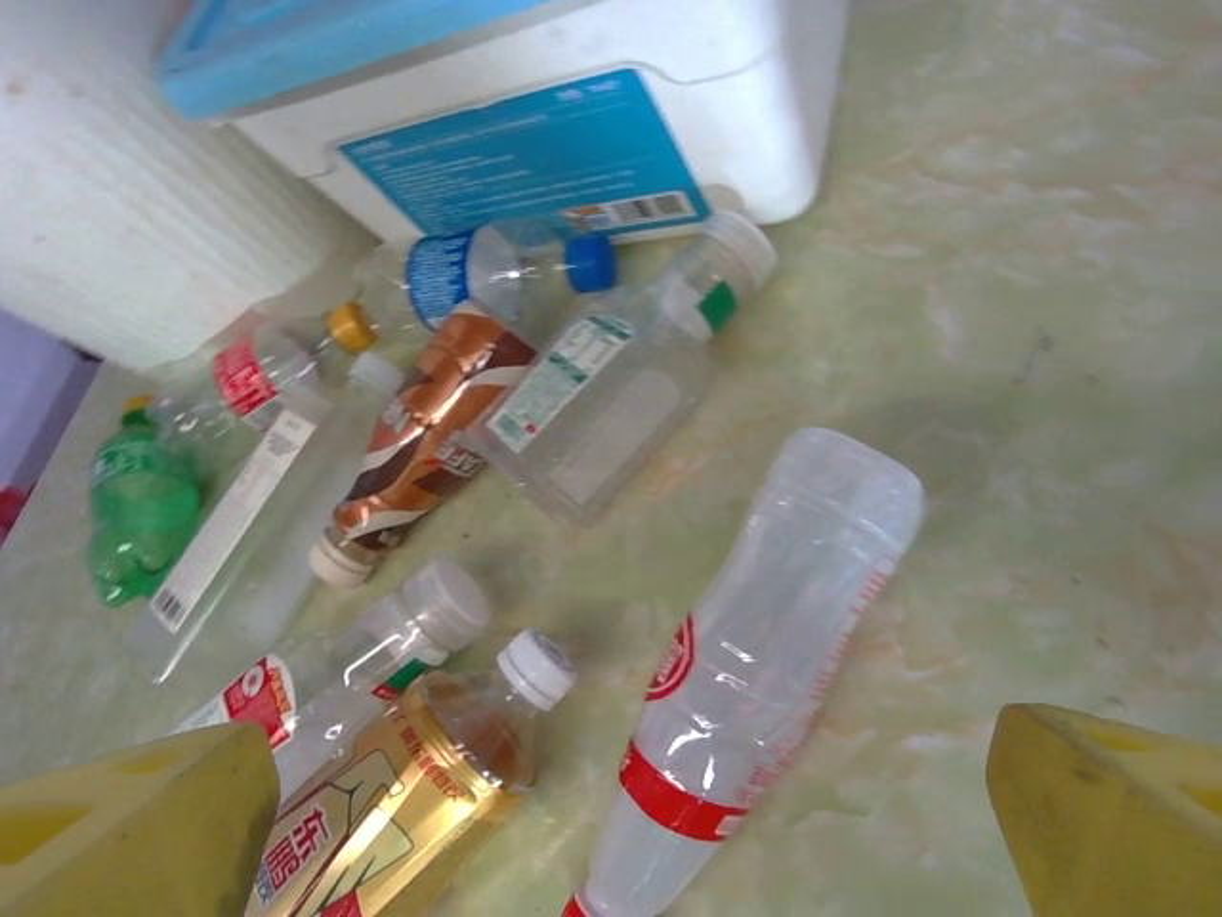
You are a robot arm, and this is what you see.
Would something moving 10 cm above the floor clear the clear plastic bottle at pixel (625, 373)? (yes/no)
yes

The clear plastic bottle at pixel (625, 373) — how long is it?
15.8 cm

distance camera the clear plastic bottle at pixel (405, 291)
42.2 cm

